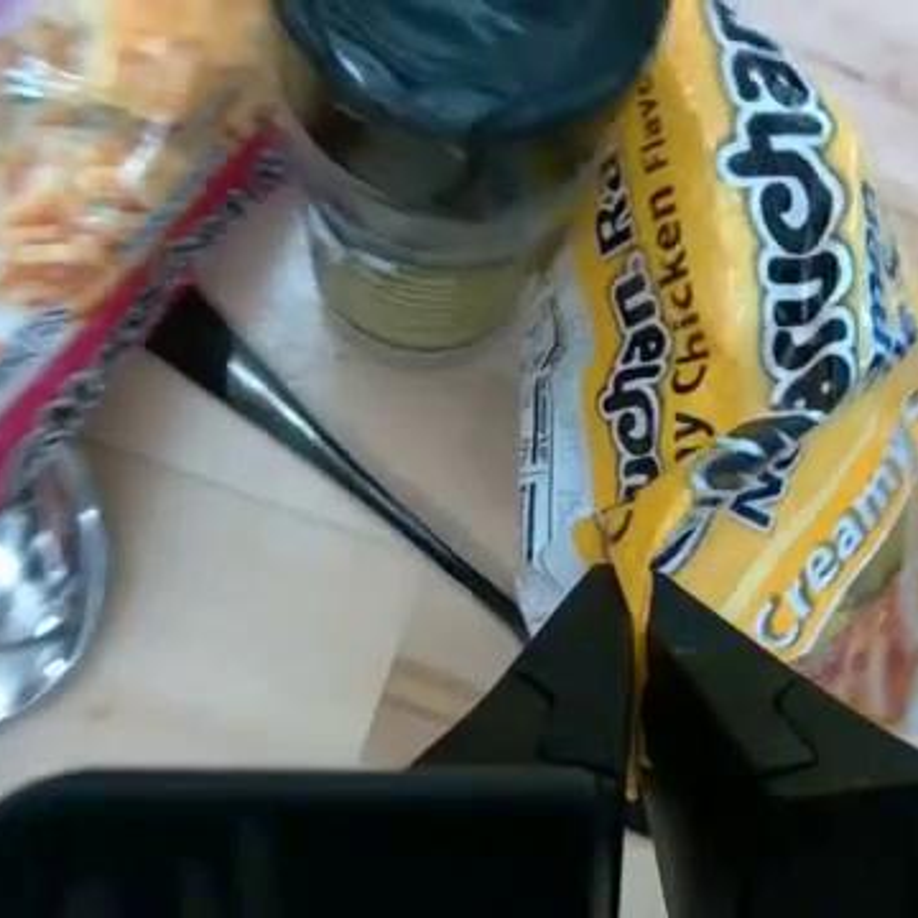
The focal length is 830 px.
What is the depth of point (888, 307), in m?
0.118
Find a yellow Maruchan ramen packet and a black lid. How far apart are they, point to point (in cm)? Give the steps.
Yellow Maruchan ramen packet: at (738, 396), depth ≈ 10.4 cm
Black lid: at (470, 67), depth ≈ 8.7 cm
Gap across the image ≈ 4.6 cm
Depth gap = 10.4 − 8.7 = 1.7 cm
Total distance = √(gap across the image² + depth gap²) = √(4.6² + 1.7²) = 4.9 cm
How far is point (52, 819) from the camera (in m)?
0.034
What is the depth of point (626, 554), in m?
0.096
